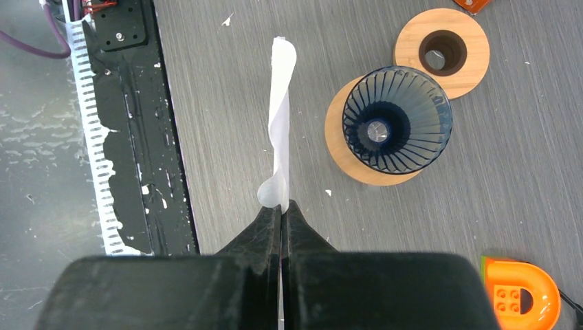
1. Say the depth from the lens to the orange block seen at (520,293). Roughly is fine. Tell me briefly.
0.36 metres from the camera.
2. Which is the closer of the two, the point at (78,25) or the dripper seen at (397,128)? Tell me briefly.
The dripper seen at (397,128), it seems.
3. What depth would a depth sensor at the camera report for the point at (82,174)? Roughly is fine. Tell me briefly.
That's 0.42 metres.
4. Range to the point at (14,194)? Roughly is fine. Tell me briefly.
I'd estimate 0.42 metres.
